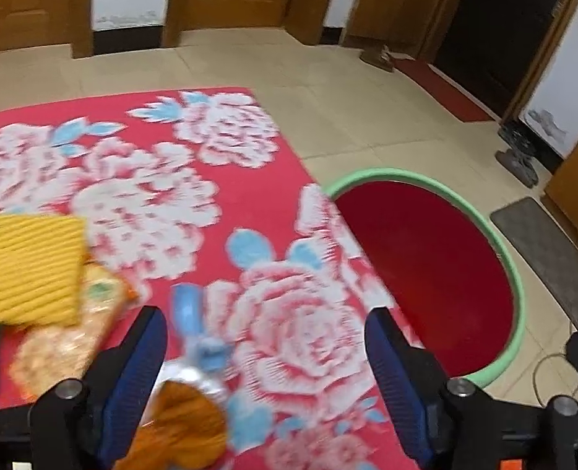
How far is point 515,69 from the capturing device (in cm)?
204.1

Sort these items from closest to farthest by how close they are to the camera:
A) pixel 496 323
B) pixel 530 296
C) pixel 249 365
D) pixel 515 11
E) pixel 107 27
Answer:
pixel 249 365
pixel 496 323
pixel 530 296
pixel 107 27
pixel 515 11

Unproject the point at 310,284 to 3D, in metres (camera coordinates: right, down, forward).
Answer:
(0.015, 0.036, 0.273)

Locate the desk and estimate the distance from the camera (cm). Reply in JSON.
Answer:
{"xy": [164, 189], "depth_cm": 29.7}

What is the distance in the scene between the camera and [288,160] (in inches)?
14.29

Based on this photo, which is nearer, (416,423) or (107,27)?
(416,423)

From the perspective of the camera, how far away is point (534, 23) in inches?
70.91

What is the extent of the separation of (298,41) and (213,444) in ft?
7.660

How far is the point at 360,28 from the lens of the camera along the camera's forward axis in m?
2.190

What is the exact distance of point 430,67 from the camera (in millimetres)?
2501

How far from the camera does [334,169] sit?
1309mm

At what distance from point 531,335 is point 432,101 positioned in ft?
4.924

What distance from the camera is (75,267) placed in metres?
0.191

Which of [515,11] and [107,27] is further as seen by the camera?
[515,11]

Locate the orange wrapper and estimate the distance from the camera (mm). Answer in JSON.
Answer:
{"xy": [176, 431], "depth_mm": 149}

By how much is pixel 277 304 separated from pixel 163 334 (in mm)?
150

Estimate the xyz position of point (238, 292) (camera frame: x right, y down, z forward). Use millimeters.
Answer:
(-34, 39, 253)

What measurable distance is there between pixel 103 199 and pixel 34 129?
0.132 m

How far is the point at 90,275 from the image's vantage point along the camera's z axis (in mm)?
204
